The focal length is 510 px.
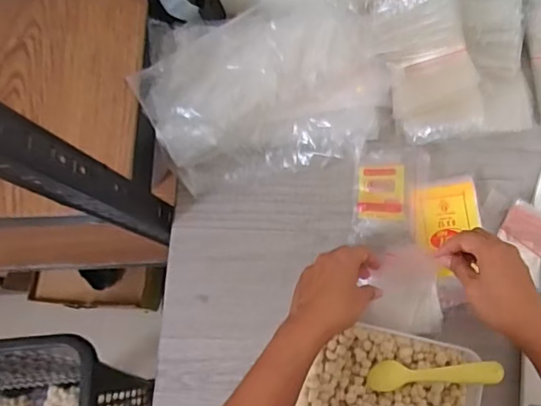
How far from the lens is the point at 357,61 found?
2.036ft

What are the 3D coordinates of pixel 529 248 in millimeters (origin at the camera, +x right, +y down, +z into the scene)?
(317, 56, 577)

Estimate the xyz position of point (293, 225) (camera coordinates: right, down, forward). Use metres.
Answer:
(0.033, 0.028, 0.650)

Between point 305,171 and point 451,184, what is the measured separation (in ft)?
0.60

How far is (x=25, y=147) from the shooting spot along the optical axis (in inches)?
17.66

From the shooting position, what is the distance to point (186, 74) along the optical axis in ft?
2.02

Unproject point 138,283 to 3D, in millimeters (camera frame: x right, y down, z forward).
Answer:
(-263, 170, 1177)

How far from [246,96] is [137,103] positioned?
122 millimetres

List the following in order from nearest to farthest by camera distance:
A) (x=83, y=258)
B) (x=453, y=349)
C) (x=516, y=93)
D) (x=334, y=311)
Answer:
(x=334, y=311)
(x=453, y=349)
(x=516, y=93)
(x=83, y=258)

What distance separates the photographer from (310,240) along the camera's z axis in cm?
63.8

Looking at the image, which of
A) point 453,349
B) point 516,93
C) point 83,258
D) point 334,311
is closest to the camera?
point 334,311

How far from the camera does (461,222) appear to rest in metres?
0.59

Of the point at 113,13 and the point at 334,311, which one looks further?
the point at 113,13

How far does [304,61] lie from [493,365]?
0.39 m

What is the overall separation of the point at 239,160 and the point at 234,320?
19.7cm

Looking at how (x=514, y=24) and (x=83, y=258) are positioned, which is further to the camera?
(x=83, y=258)

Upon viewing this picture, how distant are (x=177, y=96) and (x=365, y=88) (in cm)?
22.0

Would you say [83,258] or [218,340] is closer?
[218,340]

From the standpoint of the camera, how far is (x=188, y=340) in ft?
2.13

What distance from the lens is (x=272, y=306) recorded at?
0.63m

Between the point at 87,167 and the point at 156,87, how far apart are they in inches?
5.48

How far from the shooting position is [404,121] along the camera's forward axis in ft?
2.06

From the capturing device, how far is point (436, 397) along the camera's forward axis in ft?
1.76
